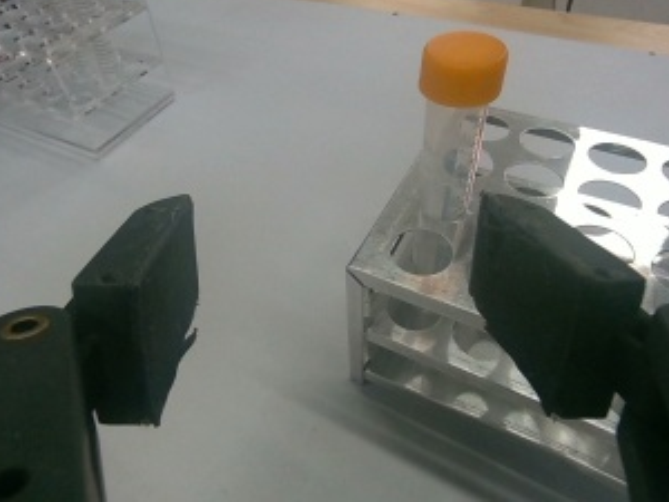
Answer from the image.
Which horizontal direction should the orange cap at column 462, row 54 be moved so that it is in the centre of the image, not off to one side?
left
Check this for me: is the orange cap at column 462, row 54 wider than 0.05 m?
no
